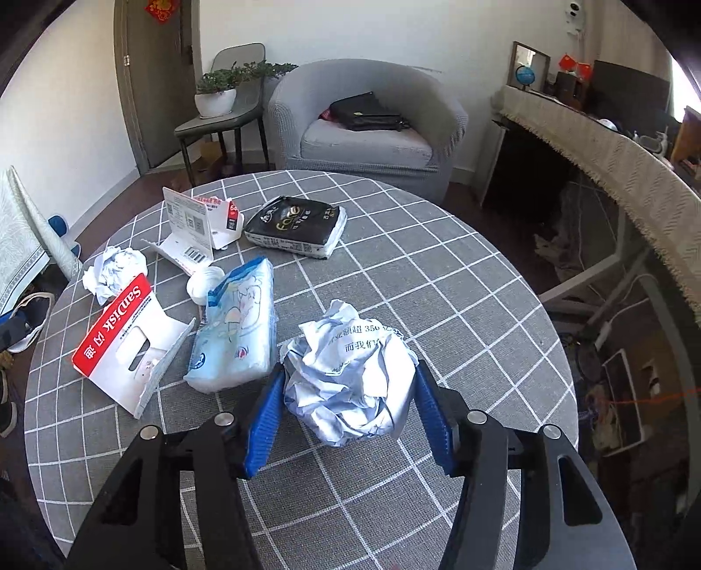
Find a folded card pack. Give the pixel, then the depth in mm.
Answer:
(192, 228), 191 mm

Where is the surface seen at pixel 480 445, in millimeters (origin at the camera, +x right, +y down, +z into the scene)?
(36, 42, 60)

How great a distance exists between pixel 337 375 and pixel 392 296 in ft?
0.333

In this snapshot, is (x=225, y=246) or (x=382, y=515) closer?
(x=382, y=515)

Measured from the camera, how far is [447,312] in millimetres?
177

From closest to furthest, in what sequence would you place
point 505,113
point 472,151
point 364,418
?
point 364,418 < point 505,113 < point 472,151

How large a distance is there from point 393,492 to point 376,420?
0.055 metres

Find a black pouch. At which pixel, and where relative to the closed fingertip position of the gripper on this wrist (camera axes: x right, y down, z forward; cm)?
[298,223], offset (-4.2, -9.4, 7.6)

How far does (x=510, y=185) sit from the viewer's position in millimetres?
1146

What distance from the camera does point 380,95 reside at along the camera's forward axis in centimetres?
104.4

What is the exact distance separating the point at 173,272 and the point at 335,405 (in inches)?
7.36

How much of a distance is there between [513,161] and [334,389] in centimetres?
144.9

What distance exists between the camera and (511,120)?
93.5 cm

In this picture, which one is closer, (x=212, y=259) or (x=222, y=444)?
(x=222, y=444)

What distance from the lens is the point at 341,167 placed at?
0.898m

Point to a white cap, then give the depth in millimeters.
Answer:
[203, 284], 181 millimeters

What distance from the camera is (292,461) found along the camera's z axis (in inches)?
4.48

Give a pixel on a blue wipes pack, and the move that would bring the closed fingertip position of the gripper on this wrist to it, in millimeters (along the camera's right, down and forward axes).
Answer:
(236, 337), offset (-54, -17, -12)

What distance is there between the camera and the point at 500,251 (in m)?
1.074

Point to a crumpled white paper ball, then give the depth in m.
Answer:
(350, 368), 0.095 m

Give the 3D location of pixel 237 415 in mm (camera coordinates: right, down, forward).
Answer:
(-37, 40, 78)

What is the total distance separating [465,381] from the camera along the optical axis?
0.472 feet
